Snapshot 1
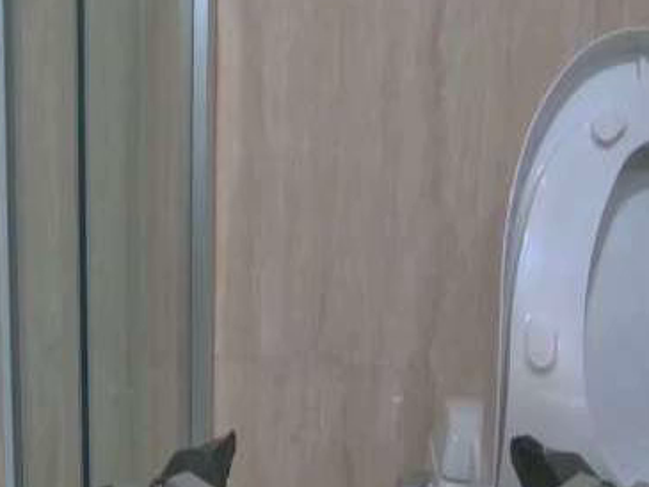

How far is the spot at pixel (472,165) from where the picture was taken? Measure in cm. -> Approx. 94.5cm.
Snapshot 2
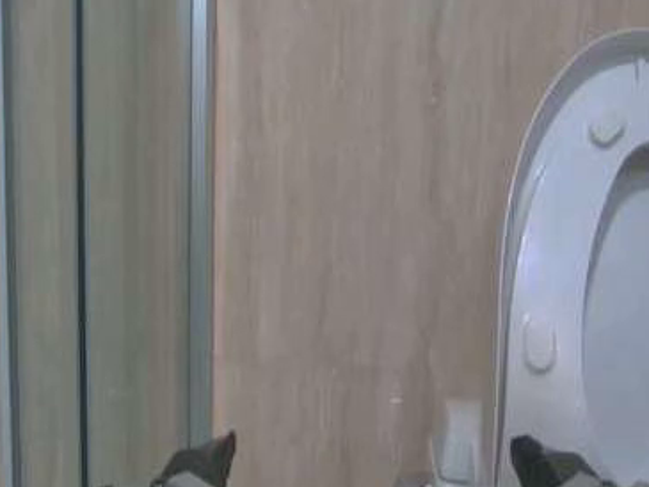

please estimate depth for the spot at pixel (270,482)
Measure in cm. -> Approx. 98.6cm.
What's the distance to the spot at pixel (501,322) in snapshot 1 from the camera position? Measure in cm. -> Approx. 61.3cm.
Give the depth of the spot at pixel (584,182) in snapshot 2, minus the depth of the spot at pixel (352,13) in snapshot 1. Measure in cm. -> -29.4cm.
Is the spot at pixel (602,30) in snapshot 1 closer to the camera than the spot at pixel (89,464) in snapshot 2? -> Nope.
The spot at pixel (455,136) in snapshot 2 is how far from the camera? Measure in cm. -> Approx. 94.3cm.
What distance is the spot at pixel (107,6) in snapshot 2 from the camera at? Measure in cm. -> Approx. 70.3cm.
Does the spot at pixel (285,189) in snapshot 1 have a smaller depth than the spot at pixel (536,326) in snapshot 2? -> Nope.
